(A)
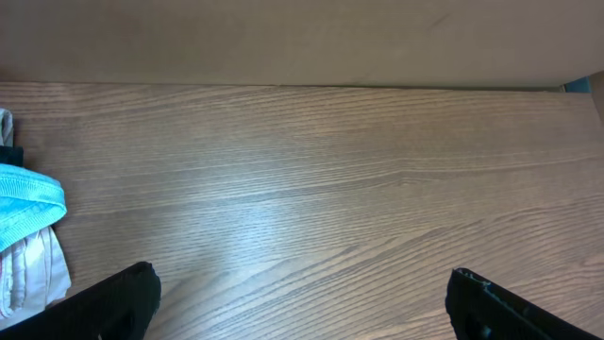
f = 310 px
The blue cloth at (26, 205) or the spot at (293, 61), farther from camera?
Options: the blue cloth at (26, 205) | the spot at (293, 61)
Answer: the spot at (293, 61)
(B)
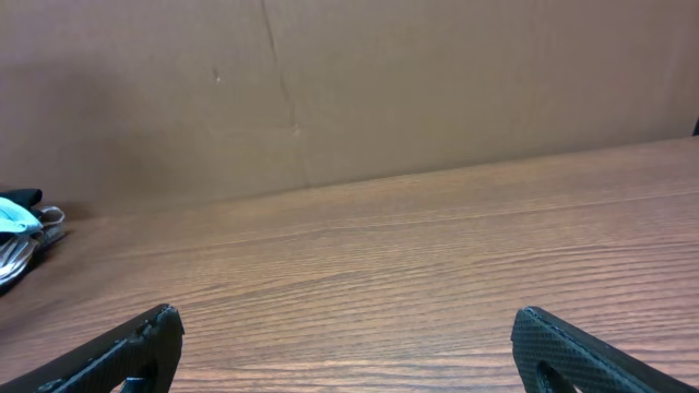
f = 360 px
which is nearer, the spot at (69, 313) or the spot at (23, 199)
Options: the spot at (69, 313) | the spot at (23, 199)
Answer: the spot at (69, 313)
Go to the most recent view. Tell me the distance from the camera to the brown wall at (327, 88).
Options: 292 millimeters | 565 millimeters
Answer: 565 millimeters
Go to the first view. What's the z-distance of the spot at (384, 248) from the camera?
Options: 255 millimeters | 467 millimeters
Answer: 467 millimeters
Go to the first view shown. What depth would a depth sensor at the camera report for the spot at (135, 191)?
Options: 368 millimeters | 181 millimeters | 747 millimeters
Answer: 368 millimeters
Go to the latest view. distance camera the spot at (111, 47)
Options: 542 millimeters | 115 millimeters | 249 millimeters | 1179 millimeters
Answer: 542 millimeters
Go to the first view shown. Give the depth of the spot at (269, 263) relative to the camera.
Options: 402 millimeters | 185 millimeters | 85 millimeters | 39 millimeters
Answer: 402 millimeters
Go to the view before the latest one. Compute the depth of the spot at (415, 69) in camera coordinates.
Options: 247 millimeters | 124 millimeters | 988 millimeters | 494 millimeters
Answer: 494 millimeters
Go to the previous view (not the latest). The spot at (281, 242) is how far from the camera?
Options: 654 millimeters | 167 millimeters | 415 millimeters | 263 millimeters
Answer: 415 millimeters
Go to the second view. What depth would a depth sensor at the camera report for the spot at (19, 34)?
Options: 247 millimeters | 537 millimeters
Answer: 537 millimeters
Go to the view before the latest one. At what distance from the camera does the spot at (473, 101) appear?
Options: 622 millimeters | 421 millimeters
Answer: 622 millimeters
